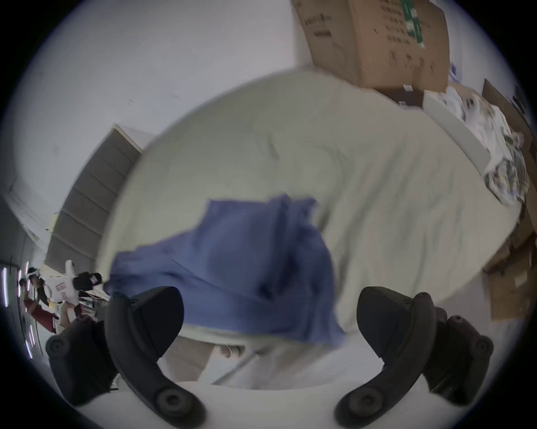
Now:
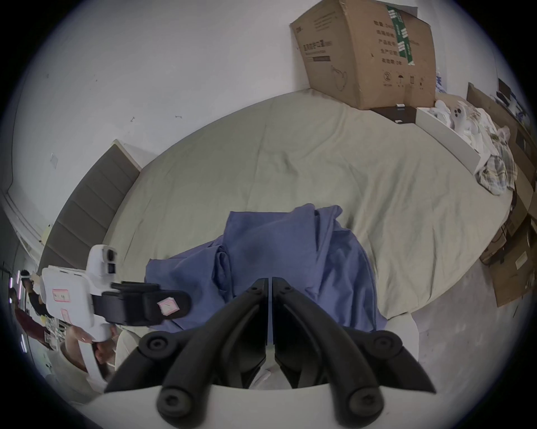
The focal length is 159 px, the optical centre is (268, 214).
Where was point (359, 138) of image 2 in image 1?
[355, 120]
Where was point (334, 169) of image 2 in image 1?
[320, 155]
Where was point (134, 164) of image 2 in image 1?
[134, 146]
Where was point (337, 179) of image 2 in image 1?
[322, 166]
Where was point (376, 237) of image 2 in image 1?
[354, 237]
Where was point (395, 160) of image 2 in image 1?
[392, 148]
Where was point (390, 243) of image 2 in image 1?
[369, 245]
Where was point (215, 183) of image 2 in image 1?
[202, 167]
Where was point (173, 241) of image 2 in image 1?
[162, 226]
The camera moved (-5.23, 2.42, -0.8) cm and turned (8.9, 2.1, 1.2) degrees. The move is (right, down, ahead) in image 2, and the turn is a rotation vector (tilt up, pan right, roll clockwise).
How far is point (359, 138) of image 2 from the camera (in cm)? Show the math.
In image 1: (355, 120)
Lens distortion: too large to triangulate
Estimated depth ~ 35.1 cm
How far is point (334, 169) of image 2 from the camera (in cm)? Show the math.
In image 1: (320, 155)
Lens distortion: too large to triangulate
Estimated depth ~ 31.2 cm
